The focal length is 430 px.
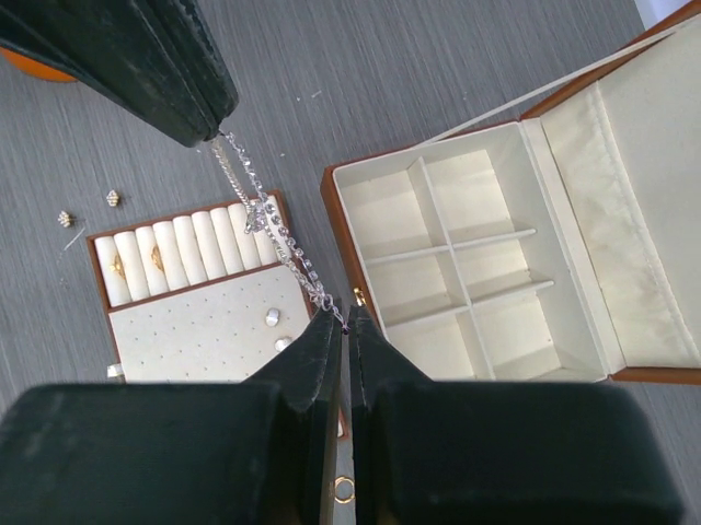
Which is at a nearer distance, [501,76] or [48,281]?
[48,281]

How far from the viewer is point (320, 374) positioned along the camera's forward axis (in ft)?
0.274

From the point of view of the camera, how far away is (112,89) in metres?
0.093

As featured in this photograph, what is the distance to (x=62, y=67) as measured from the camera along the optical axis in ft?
0.298

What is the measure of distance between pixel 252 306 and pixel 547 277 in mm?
255

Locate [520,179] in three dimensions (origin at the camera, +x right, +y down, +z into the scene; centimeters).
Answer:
(14.7, -7.2, 37.3)

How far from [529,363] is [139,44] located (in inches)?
15.59

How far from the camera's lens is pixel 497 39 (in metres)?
0.431

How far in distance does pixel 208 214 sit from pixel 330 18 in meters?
0.225

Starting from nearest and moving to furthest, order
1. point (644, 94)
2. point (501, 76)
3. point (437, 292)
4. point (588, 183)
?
point (644, 94)
point (588, 183)
point (437, 292)
point (501, 76)

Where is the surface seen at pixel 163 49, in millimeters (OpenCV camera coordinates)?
(-36, -41, 82)

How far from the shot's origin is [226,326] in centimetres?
34.1

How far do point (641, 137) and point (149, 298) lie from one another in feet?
1.246

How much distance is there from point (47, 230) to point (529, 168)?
0.403 metres

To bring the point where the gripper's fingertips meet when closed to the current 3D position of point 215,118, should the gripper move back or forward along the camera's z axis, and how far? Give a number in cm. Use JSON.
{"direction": "back", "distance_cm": 4.8}

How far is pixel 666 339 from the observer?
31.4 centimetres

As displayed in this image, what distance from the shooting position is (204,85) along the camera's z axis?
94mm

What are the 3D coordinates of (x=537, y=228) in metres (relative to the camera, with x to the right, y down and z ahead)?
(0.161, -0.030, 0.371)

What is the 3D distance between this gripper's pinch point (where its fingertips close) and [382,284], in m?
0.232

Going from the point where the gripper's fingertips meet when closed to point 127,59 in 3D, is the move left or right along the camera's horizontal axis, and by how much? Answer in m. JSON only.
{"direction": "left", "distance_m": 0.040}

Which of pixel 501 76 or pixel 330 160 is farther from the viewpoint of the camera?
pixel 501 76

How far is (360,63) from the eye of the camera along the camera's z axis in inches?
16.01

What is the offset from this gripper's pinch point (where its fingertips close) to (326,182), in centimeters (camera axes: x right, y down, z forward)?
(-1.7, -8.1, 19.0)

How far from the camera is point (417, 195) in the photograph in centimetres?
38.9

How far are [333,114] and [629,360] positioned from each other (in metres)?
0.329

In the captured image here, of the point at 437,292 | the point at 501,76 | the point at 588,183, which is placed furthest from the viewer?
the point at 501,76

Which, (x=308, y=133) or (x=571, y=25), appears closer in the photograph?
(x=308, y=133)
